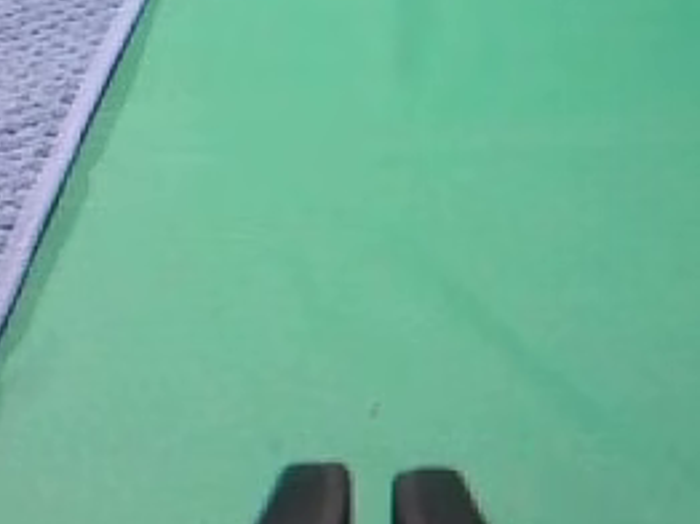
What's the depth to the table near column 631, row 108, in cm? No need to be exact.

Looks like 39 centimetres.

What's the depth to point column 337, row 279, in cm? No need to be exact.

Looks like 35 centimetres.

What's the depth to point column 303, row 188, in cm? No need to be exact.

Looks like 38 centimetres.

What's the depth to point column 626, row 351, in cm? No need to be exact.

Looks like 32 centimetres.

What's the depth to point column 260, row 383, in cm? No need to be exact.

Looks like 32 centimetres.

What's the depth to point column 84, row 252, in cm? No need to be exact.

Looks like 36 centimetres.

